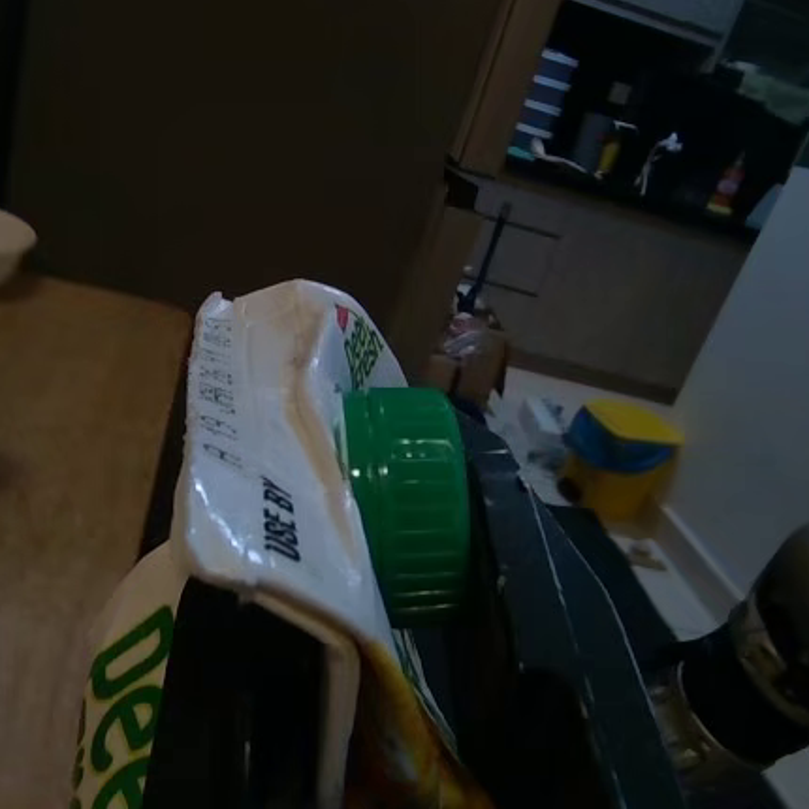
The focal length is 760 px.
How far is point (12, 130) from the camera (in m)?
0.843
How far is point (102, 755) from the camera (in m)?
0.085
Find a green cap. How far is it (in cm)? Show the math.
Location: (409, 497)
Edge pixels: (398, 387), (424, 625)
Size in pixels = sqrt((424 - 398)^2 + (625 - 387)^2) = 239 px
Physical size ≈ 2.5 cm
Distance from the camera = focal length * physical size / size in pixels = 760 * 2.5 / 239 = 7.9 cm
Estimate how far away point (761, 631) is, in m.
0.313
